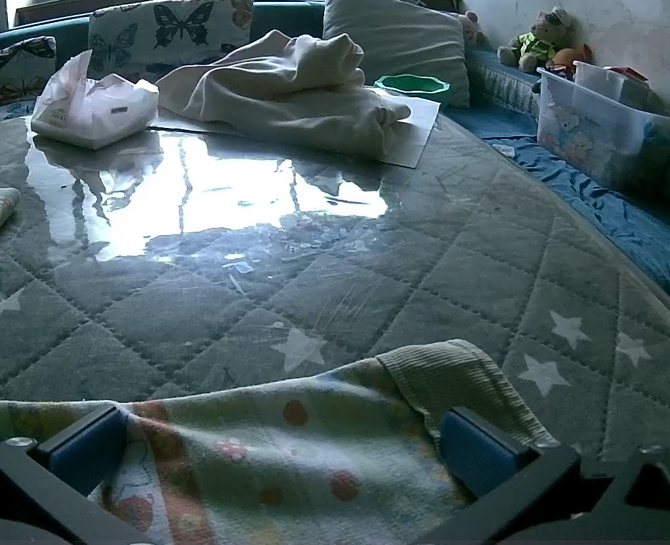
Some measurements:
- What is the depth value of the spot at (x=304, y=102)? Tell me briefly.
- About 405 mm from the camera.
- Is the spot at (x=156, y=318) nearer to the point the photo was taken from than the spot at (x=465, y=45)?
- Yes
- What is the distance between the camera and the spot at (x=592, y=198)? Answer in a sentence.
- The camera is 1115 mm from the spot at (x=592, y=198).
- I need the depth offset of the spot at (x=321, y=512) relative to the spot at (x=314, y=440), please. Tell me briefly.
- Roughly -20 mm.
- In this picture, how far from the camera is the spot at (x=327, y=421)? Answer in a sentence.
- The depth is 155 mm.
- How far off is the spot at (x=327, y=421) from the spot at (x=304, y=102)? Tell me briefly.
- Roughly 319 mm in a straight line.
